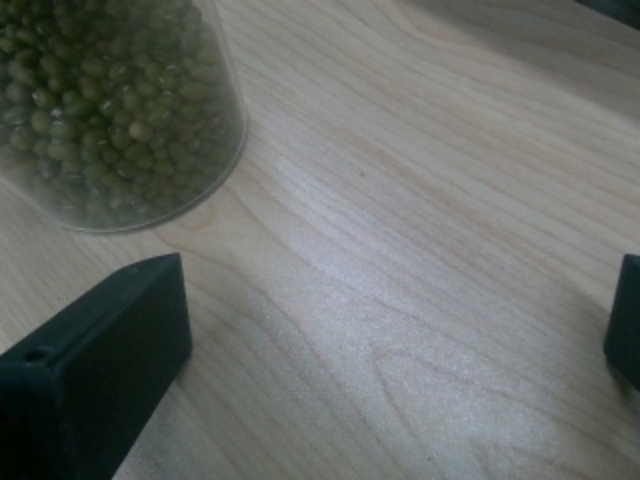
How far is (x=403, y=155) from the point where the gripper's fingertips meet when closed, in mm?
31

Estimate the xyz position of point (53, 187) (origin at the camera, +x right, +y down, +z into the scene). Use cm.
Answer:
(-5.4, -1.1, 9.3)

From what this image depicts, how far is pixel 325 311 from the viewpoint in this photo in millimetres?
95

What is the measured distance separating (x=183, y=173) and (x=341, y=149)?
4.0 cm

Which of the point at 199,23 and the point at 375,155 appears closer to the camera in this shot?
the point at 199,23

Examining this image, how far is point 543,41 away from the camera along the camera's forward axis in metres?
0.128

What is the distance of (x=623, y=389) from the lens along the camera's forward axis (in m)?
0.082

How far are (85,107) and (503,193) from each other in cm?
9.2

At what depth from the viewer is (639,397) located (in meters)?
0.081

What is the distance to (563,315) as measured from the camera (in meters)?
0.090

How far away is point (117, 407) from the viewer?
6.6 cm

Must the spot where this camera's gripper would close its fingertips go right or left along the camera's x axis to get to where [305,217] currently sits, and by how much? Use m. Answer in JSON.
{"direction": "left", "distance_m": 0.022}

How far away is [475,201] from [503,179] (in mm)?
10

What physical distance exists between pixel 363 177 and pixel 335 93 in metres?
0.030

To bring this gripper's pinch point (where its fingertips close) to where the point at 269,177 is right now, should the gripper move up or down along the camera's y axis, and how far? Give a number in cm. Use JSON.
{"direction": "up", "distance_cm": 2.5}

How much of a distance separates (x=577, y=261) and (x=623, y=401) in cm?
3.1

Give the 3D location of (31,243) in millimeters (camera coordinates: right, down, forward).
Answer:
(-69, 1, 110)

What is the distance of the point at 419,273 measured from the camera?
0.097 m

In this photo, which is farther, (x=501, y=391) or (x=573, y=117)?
(x=573, y=117)

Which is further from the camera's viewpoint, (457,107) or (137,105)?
(457,107)

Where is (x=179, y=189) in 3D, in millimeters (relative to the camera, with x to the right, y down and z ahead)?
(-32, -12, 102)

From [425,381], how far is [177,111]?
2.94 inches

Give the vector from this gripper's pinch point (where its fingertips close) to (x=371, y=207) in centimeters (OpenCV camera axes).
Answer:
(-0.6, -1.7, -0.5)

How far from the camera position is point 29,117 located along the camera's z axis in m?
0.081

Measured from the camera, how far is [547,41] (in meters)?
0.128
